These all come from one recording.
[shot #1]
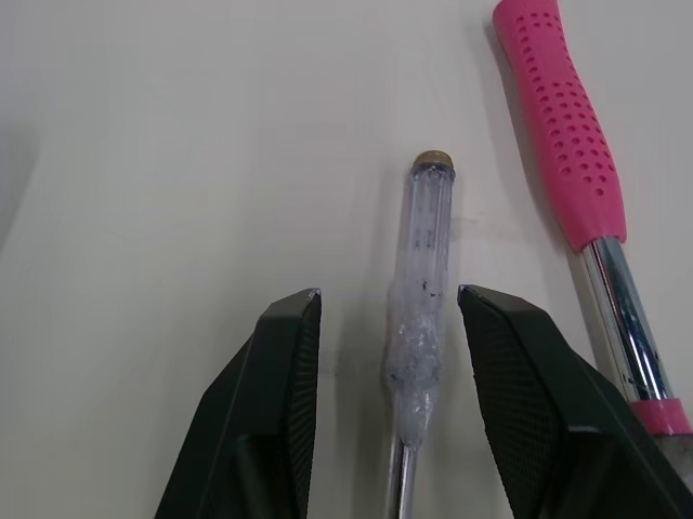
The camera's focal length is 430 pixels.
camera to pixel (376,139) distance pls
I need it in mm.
159 millimetres
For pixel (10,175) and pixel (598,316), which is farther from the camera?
Pixel (10,175)
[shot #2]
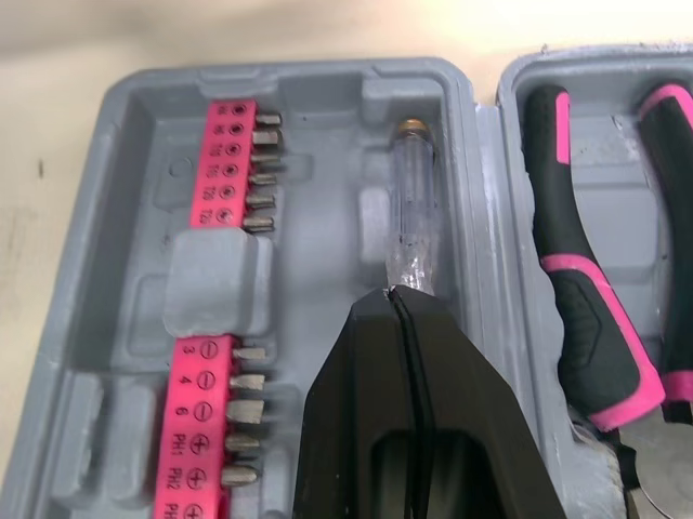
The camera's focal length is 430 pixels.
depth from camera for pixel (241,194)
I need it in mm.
130 millimetres
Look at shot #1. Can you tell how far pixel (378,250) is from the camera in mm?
139 millimetres
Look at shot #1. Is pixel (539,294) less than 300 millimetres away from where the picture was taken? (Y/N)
Y
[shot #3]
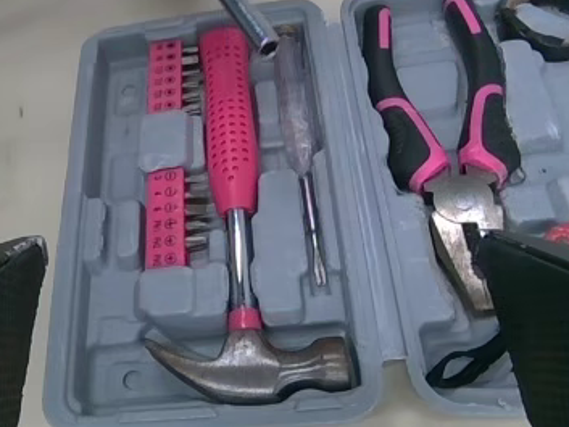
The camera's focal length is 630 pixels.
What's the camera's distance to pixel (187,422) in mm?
225 millimetres
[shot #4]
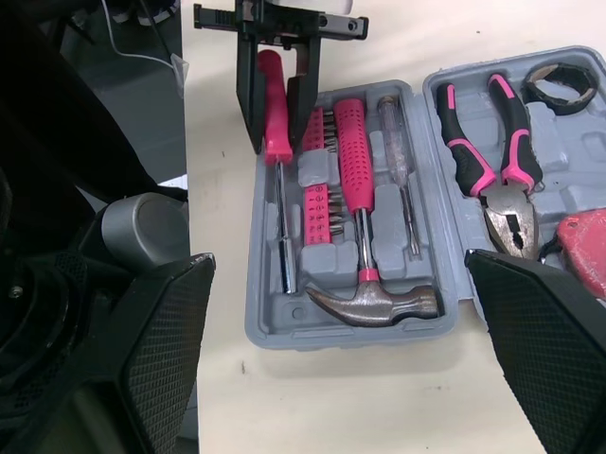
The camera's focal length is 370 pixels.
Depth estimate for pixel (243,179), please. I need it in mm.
311 millimetres
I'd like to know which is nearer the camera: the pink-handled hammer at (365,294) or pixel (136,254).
The pink-handled hammer at (365,294)
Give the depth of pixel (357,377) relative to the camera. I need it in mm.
216 millimetres
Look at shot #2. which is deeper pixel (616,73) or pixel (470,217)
Pixel (616,73)
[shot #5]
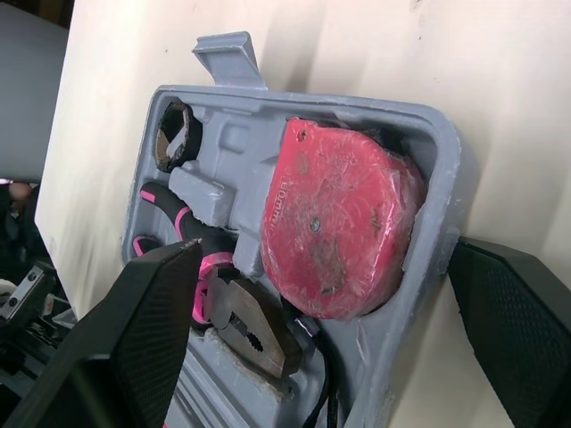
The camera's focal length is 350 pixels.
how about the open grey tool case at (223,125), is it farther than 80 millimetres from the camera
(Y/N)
Y
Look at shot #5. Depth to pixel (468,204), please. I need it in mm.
94 millimetres
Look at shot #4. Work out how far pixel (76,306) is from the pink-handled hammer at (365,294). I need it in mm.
229 millimetres
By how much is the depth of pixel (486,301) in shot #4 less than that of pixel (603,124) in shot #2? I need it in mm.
56 millimetres
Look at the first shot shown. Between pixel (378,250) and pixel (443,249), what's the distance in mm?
24 millimetres
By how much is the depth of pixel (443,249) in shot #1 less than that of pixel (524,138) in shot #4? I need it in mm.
121 millimetres
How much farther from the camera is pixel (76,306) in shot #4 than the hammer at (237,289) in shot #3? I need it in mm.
42 millimetres
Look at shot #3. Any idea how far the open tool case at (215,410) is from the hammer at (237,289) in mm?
47 millimetres
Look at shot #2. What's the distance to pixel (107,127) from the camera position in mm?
135 millimetres
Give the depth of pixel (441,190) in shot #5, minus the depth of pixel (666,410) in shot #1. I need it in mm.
-22 millimetres
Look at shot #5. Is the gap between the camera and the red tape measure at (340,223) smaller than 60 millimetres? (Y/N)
N
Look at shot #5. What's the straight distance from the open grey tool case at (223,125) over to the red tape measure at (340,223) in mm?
101 millimetres
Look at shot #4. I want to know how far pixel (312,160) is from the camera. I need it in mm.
275 millimetres
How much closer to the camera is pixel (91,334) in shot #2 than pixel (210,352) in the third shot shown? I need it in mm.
125 millimetres
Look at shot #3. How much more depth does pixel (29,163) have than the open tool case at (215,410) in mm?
80 millimetres
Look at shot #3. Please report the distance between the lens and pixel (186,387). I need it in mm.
242 millimetres
